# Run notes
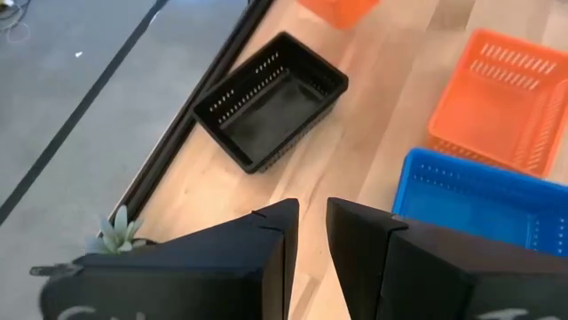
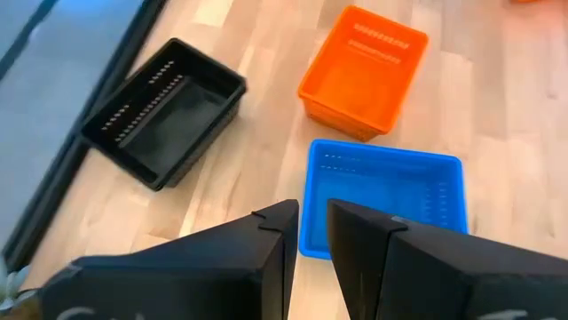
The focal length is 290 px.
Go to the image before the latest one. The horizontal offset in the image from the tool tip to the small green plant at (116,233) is 17.4 cm to the left.
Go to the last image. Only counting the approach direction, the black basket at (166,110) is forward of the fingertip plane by 27.6 cm.
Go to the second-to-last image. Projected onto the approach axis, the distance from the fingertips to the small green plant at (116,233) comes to 13.8 cm.
